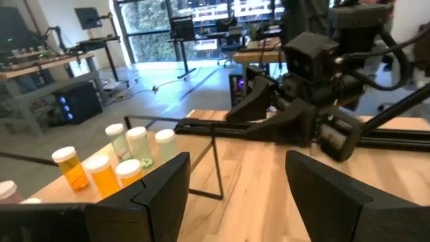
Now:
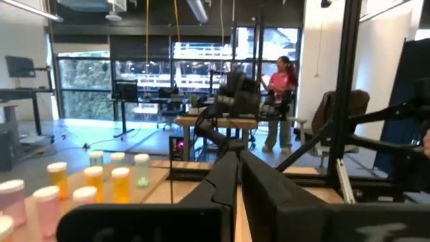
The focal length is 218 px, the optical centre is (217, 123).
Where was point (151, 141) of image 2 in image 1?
[213, 80]
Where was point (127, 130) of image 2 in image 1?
[190, 70]
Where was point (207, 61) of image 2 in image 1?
out of view
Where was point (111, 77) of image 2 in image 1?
[168, 16]
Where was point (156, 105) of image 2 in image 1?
[215, 40]
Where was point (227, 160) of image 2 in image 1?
on the gripper
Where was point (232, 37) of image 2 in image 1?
out of view
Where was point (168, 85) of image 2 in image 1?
[226, 16]
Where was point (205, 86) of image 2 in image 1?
[268, 11]
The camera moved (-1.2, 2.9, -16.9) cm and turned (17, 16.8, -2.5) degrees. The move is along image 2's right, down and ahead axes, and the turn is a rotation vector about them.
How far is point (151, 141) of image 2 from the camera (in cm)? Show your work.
Match in image 1: (213, 80)
Lens distortion: small
Without the rotation = (213, 80) rotated by (-17, -16.8, 2.5) degrees = (147, 144)
Parallax in x = 147 - 151 = -4 px, too small to triangulate
Depth ≈ 386.6 cm
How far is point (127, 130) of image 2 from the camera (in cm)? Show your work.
Match in image 1: (190, 70)
Lens distortion: small
Without the rotation = (190, 70) rotated by (-17, -16.8, 2.5) degrees = (123, 132)
Parallax in x = 123 - 127 = -4 px, too small to triangulate
Depth ≈ 442.7 cm
